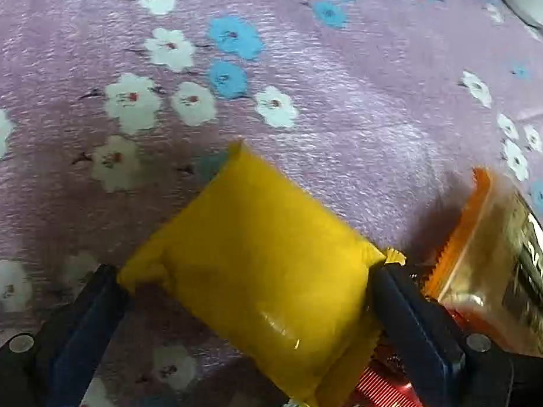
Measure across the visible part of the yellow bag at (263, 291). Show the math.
Real span ≈ 4.9 cm
Opposite edges: (229, 341), (323, 206)
Span in pixels = sqrt((323 - 229)^2 + (341 - 206)^2) = 165 px
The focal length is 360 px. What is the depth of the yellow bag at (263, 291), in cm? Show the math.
Distance from the camera = focal length * real span / span in pixels = 360 * 4.9 / 165 = 10.7 cm
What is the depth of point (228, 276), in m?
0.10
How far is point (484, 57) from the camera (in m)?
0.21
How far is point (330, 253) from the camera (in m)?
0.10
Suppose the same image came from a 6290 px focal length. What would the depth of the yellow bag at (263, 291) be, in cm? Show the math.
Distance from the camera = focal length * real span / span in pixels = 6290 * 4.9 / 165 = 186.8 cm
